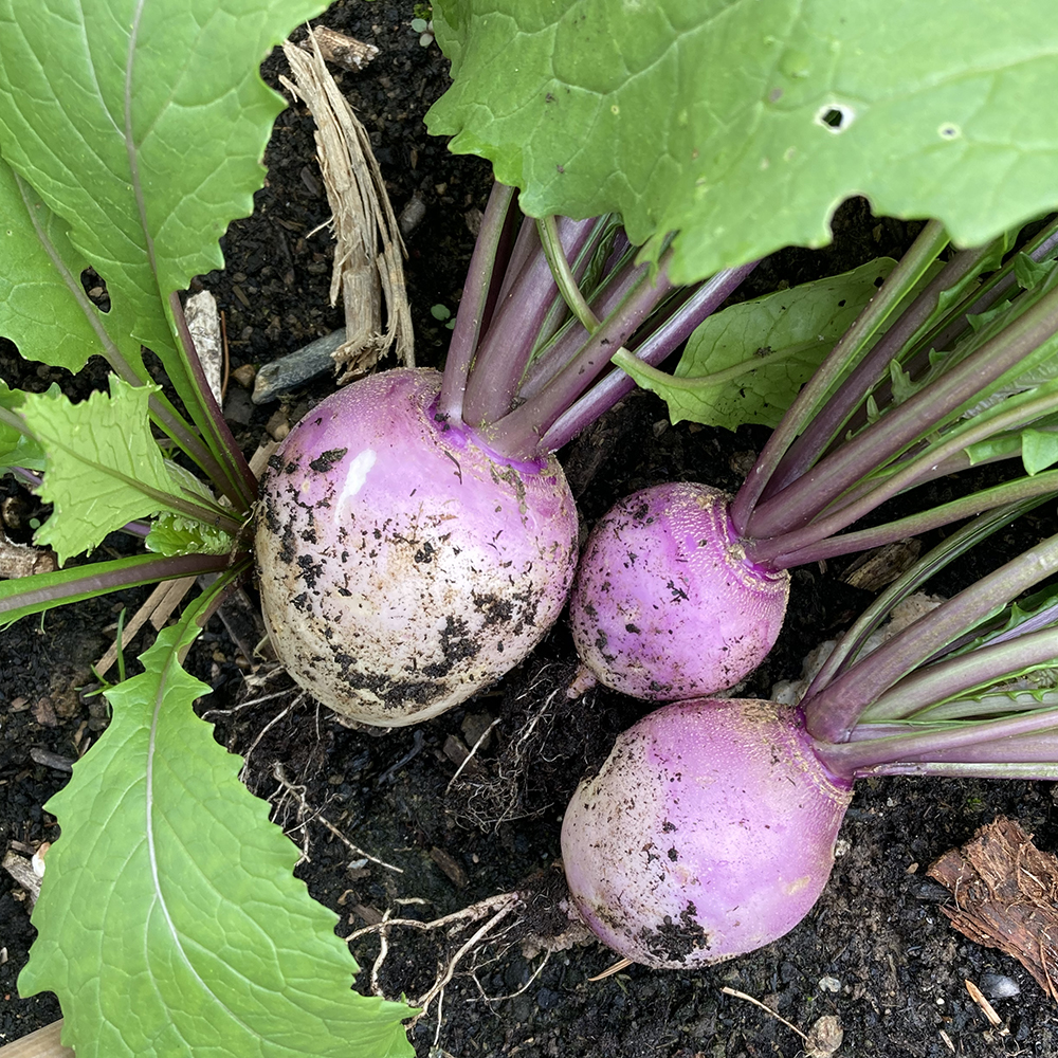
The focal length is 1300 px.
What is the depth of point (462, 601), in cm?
29.9
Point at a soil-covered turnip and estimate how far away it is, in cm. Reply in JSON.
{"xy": [455, 476], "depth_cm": 29.4}
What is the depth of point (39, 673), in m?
0.357
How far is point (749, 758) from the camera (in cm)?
30.8
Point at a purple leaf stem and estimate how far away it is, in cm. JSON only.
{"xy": [836, 369], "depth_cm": 28.0}
